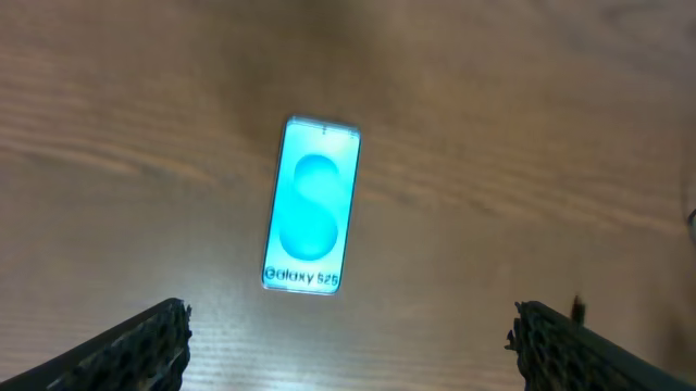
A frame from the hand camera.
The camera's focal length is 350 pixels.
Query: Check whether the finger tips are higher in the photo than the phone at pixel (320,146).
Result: No.
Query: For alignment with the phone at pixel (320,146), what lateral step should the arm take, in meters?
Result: Probably 0.027 meters to the left.
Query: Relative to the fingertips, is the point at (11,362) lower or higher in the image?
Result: The point at (11,362) is lower in the image.
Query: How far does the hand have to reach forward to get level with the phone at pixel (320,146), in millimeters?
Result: Roughly 228 millimeters.
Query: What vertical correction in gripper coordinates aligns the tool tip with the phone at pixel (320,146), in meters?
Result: It's 0.025 meters down in the gripper's frame.
